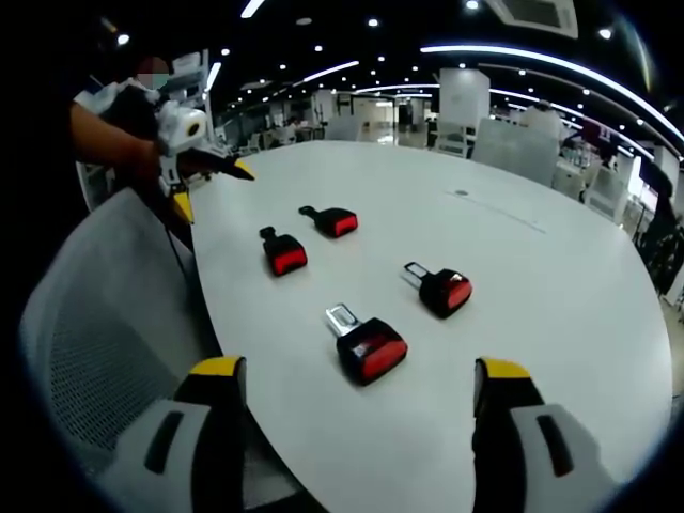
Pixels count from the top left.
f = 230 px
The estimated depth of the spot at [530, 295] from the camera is 9 inches.
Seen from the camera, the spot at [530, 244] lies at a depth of 13 inches.
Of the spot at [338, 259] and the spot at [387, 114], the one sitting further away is the spot at [387, 114].
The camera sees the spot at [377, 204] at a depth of 19 inches.
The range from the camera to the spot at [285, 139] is 195 inches.
